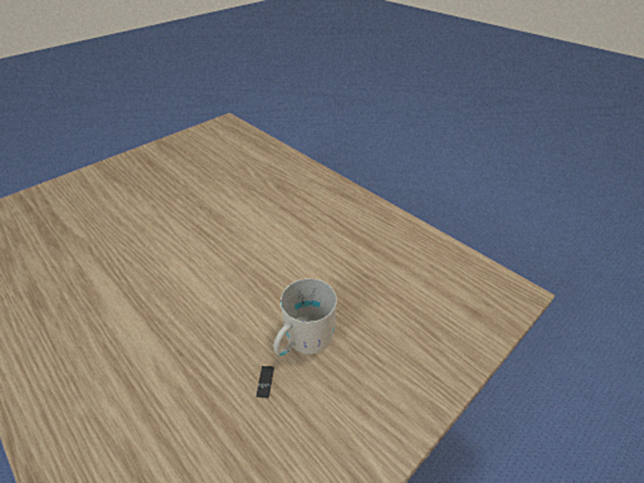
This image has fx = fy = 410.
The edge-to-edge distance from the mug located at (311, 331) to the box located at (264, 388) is 2.5 centimetres.
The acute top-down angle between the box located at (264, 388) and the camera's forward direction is 4°.
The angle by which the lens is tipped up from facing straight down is 47°.
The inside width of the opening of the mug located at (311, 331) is 8.9 centimetres.
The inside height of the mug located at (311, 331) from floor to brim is 9.4 centimetres.
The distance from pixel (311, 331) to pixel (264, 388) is 11.7 centimetres.
